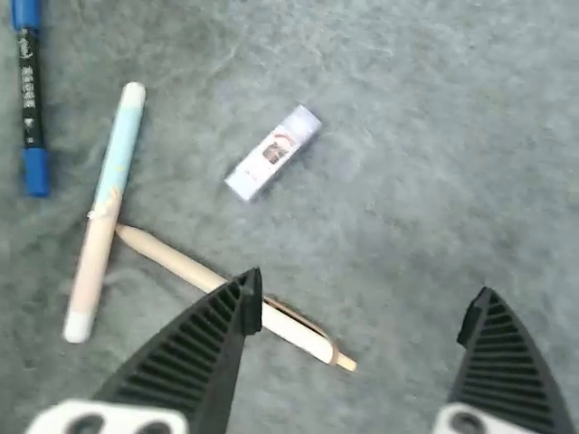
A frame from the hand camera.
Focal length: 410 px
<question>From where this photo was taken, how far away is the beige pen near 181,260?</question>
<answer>approx. 8.6 inches</answer>
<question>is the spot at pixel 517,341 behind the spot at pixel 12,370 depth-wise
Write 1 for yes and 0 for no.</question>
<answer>0</answer>
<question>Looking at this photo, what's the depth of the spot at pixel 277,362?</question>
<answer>approx. 8.4 inches</answer>
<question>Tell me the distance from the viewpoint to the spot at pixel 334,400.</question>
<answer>approx. 8.3 inches</answer>
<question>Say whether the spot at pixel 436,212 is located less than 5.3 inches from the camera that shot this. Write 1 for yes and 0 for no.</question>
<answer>0</answer>
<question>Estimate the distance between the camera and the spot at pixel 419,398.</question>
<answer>approx. 8.3 inches</answer>
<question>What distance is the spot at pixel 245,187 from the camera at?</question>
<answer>approx. 8.8 inches</answer>
